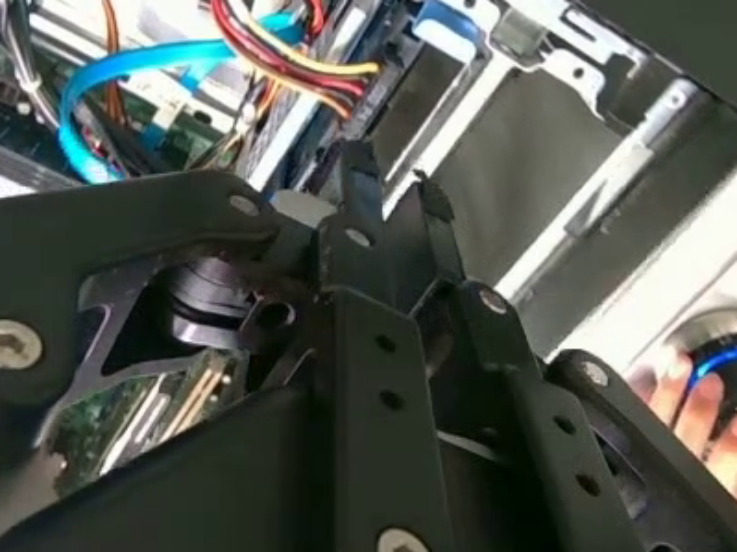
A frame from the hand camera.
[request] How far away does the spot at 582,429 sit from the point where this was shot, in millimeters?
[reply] Approx. 96 mm
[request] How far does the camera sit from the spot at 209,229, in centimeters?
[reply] Approx. 10.0 cm
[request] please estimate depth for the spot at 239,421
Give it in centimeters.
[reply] Approx. 7.9 cm
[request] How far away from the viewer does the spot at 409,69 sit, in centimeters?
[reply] Approx. 20.0 cm
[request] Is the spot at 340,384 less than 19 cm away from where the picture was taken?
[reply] Yep
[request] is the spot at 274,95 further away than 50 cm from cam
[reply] Nope
